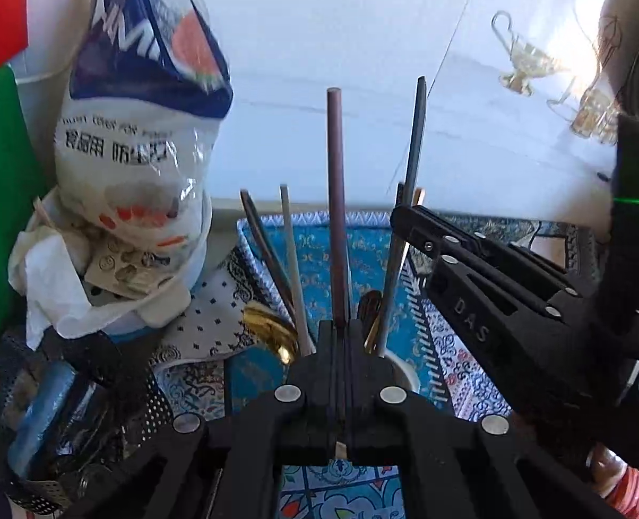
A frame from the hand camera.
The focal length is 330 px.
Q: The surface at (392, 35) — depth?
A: 9.4 inches or so.
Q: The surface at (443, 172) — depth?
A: 14.7 inches or so.
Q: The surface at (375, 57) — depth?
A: 10.2 inches or so.
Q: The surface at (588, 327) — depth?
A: 3.2 inches or so.
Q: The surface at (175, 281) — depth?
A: 9.3 inches or so.
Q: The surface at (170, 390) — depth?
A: 10.8 inches or so.
